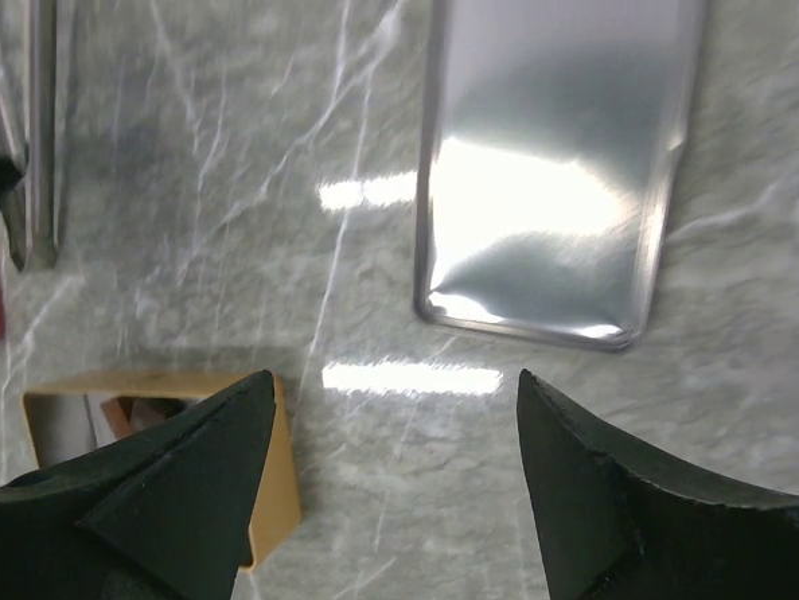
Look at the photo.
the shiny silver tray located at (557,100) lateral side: Right
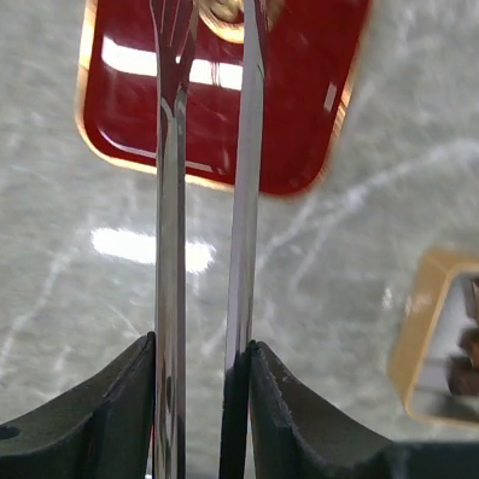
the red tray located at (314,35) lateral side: Right
